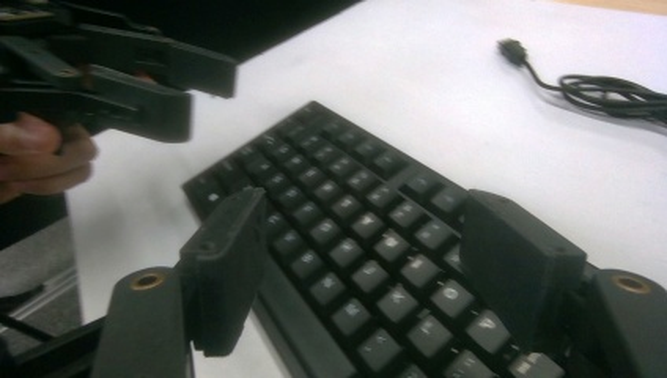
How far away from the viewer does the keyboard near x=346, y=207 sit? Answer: roughly 0.19 metres
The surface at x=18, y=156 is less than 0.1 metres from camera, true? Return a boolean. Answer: false
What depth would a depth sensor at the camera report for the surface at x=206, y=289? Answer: roughly 0.07 metres
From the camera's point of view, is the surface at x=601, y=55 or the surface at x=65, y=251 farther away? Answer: the surface at x=65, y=251
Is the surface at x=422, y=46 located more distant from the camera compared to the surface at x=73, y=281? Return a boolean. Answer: false
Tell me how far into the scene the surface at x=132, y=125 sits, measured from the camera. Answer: roughly 0.19 metres
